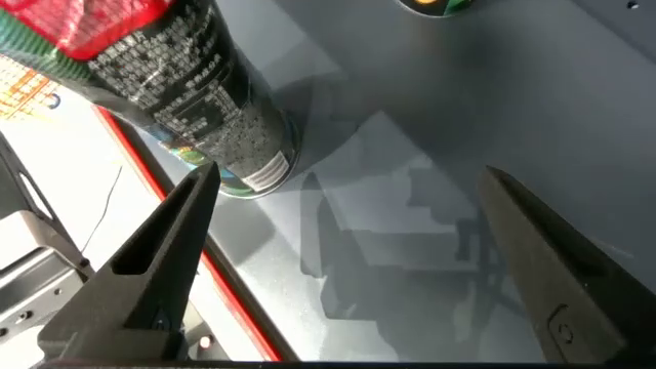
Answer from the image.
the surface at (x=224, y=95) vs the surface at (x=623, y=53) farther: The surface at (x=623, y=53)
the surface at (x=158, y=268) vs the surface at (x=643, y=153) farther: The surface at (x=643, y=153)
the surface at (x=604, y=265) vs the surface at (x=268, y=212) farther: The surface at (x=268, y=212)
